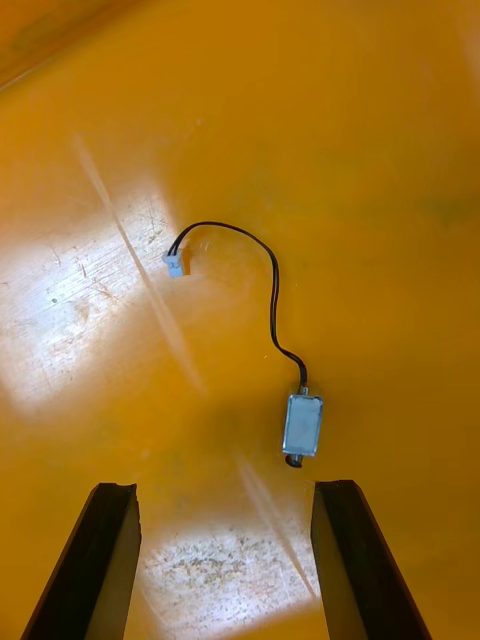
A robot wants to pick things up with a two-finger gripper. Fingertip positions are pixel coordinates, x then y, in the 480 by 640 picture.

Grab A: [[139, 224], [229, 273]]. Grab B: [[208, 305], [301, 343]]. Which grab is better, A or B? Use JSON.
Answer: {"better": "A", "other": "misses"}

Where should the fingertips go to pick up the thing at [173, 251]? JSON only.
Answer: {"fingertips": [[139, 230], [225, 263]]}

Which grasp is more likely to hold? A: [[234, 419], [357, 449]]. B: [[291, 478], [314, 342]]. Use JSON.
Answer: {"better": "A", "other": "blocked"}

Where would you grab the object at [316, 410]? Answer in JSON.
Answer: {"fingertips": [[250, 410], [350, 418]]}

